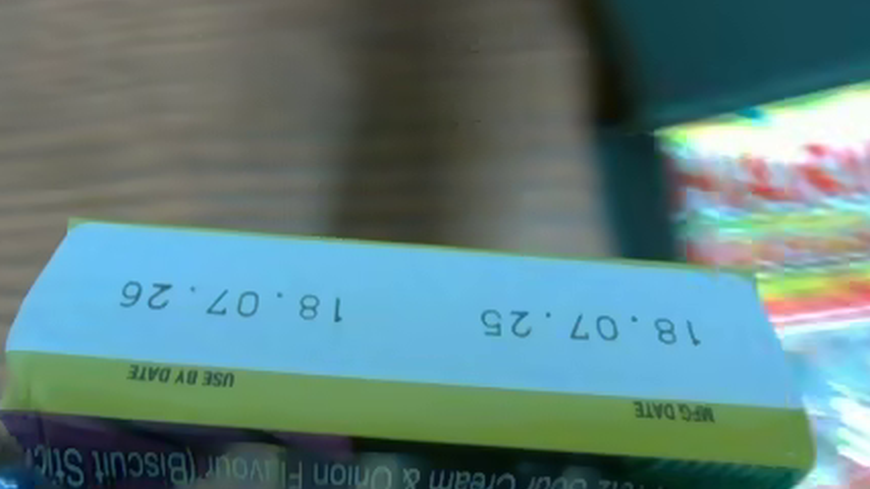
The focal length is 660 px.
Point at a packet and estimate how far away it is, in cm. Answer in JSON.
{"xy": [327, 416], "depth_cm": 5.3}
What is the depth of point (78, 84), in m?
0.253
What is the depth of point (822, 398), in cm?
21.9
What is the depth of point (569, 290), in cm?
6.4
